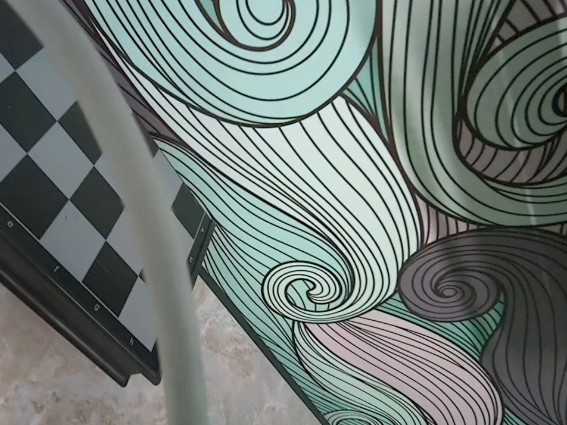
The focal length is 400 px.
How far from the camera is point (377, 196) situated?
1.347 feet

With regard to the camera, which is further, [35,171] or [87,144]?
[87,144]

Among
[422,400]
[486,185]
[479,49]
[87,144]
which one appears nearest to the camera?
[87,144]

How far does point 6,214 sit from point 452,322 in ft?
1.553

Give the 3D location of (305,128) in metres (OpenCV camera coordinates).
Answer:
(0.015, -0.068, 0.375)

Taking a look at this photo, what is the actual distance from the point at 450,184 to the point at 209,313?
26.4 centimetres

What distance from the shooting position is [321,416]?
68.1 cm

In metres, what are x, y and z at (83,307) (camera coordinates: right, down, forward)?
(-0.140, 0.062, 0.255)

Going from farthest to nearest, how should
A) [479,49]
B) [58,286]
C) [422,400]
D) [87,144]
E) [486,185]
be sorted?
[422,400] > [486,185] > [479,49] > [87,144] > [58,286]

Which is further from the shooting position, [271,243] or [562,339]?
[562,339]

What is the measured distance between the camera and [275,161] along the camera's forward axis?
1.300ft

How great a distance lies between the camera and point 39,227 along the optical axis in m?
0.238

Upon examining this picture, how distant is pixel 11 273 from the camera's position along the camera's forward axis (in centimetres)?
24.1

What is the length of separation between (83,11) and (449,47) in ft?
0.929

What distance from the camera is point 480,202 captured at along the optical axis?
40.3cm

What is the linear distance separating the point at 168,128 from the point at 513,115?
277mm

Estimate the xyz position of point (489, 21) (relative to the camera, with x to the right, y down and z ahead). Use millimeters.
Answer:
(129, -116, 317)

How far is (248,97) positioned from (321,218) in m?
0.141

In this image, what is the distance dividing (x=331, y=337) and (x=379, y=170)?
25.0cm

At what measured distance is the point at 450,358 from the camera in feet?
1.799

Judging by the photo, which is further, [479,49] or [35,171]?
[479,49]

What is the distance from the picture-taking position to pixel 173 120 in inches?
14.85

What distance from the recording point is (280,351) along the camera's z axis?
1.927ft
